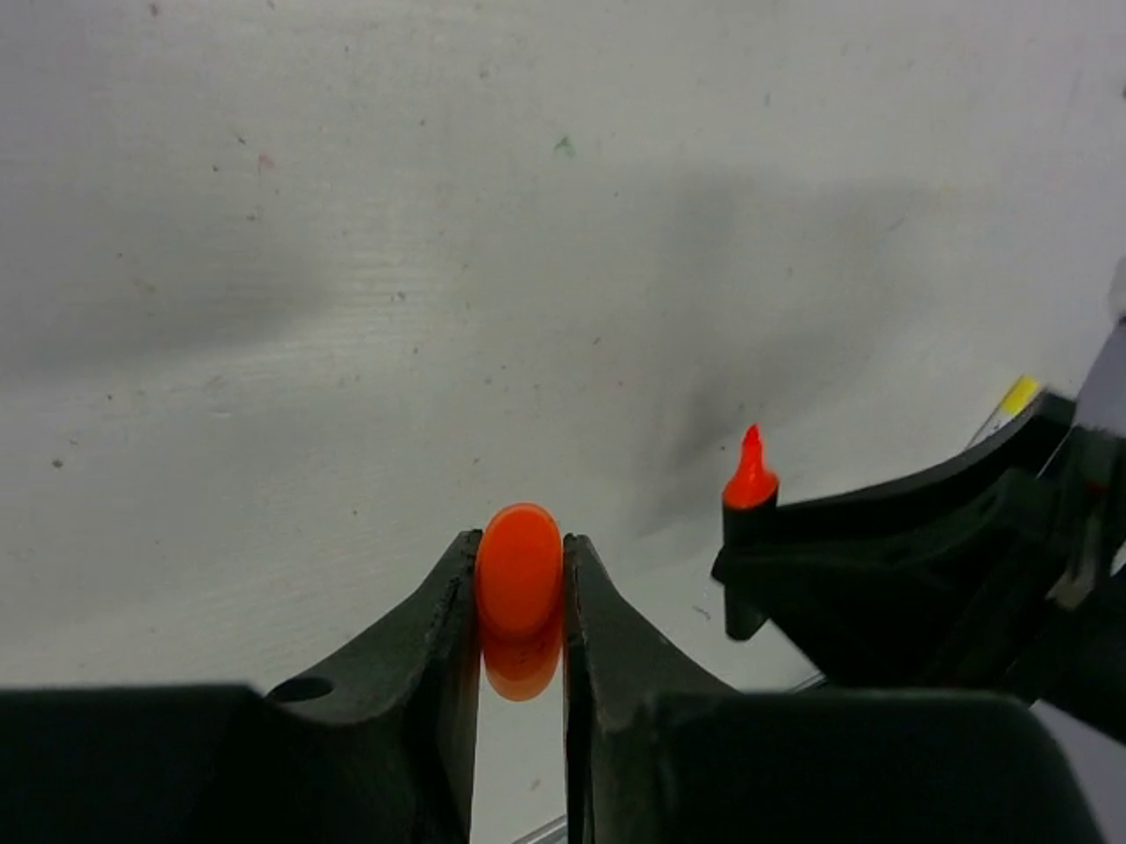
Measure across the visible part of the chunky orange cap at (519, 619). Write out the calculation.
Actual size ≈ 3.6 cm
Opposite edges: (519, 503), (519, 700)
Apparent size = 700 - 503 = 197 px
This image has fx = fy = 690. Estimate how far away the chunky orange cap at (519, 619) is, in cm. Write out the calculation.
Depth = focal length * actual size / apparent size = 690 * 3.6 / 197 = 12.6 cm
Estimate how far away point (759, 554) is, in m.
0.253
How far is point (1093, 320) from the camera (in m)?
0.534
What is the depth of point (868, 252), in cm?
31.8
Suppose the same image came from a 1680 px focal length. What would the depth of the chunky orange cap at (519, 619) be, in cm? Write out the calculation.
Depth = focal length * actual size / apparent size = 1680 * 3.6 / 197 = 30.7 cm
